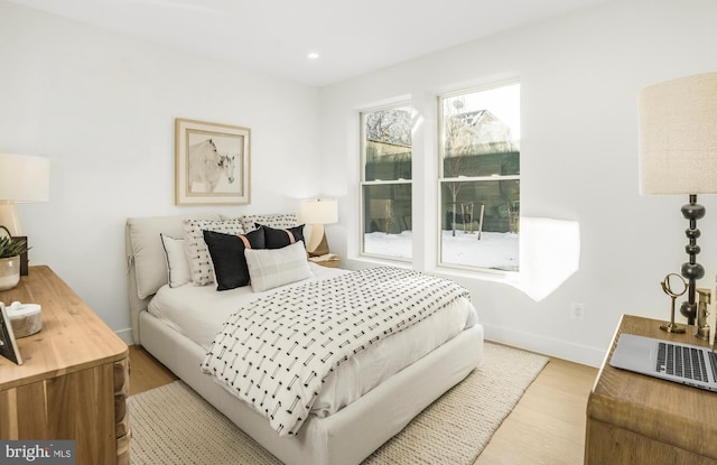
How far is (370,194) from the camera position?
4504mm

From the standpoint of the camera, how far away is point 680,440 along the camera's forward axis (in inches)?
38.4

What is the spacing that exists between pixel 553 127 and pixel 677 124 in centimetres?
172

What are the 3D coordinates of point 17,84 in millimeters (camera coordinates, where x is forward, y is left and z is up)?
(2660, 2339, 1014)

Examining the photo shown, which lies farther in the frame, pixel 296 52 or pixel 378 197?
pixel 378 197

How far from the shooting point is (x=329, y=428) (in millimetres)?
1566

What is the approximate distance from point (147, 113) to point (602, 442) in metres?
3.63

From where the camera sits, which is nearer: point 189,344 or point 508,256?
point 189,344

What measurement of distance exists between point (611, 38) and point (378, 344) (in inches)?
102

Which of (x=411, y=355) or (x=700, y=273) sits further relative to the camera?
(x=411, y=355)

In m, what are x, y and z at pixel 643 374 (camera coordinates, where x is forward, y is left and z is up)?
(1.18, -0.87, -0.43)

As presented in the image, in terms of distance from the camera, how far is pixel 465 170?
367 centimetres

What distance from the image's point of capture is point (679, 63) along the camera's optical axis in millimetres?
2418

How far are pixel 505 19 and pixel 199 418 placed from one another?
338 cm

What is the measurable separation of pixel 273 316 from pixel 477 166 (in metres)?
2.45

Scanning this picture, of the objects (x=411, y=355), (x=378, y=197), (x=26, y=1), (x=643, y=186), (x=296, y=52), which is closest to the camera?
(x=643, y=186)

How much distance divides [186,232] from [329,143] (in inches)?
83.8

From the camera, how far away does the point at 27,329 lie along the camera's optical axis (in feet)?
4.22

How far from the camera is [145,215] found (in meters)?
3.29

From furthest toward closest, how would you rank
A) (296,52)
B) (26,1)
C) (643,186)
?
1. (296,52)
2. (26,1)
3. (643,186)

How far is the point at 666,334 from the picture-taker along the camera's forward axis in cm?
154

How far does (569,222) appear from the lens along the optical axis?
2.88 metres

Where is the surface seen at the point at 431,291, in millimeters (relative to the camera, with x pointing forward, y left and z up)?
(2459, -465, -376)
